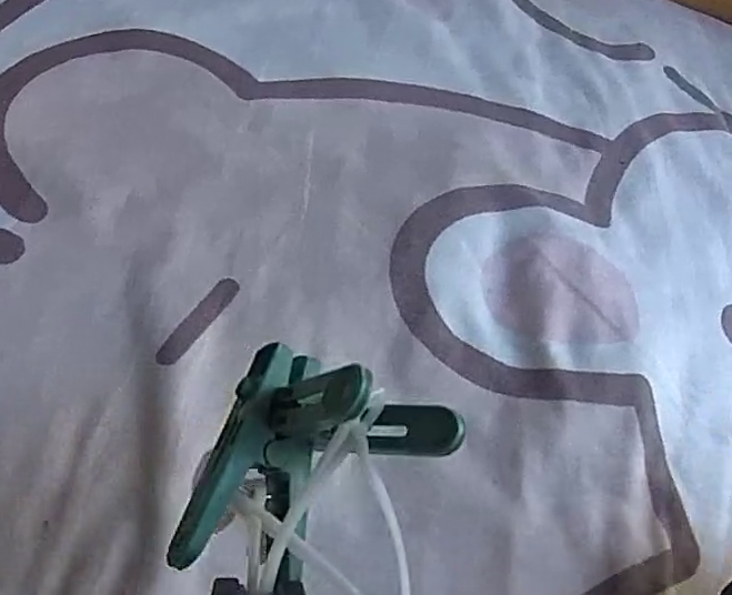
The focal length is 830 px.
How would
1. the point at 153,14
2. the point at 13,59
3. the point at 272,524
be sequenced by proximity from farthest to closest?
the point at 153,14 > the point at 13,59 > the point at 272,524

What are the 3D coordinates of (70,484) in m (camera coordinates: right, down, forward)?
(-0.073, 0.046, 0.193)

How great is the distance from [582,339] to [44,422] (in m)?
0.169

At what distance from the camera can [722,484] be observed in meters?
0.260

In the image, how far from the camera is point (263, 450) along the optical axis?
15.7cm

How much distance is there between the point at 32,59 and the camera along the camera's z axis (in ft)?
0.866

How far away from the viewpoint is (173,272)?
0.769ft

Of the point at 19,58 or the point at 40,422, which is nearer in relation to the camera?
the point at 40,422

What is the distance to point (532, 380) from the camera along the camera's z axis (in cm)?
25.3

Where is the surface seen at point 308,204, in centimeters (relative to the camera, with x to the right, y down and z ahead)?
(-1.8, -2.9, 26.2)

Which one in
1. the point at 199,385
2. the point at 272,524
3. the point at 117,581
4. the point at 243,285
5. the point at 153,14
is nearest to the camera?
the point at 272,524

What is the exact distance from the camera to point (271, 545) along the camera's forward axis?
145mm

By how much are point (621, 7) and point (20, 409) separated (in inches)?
13.99

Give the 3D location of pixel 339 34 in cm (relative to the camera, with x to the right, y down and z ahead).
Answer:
(-0.8, -10.4, 31.6)

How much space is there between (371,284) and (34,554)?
0.414 feet

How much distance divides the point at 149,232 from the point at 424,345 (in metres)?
0.088

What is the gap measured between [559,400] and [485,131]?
11.1 cm

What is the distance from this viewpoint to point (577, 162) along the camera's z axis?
0.318 metres

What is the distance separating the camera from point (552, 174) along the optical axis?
309mm

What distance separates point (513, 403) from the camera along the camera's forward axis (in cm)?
24.6

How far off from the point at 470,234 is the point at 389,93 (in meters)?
0.067

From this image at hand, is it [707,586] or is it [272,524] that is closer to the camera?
[272,524]

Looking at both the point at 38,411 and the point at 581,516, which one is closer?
the point at 38,411
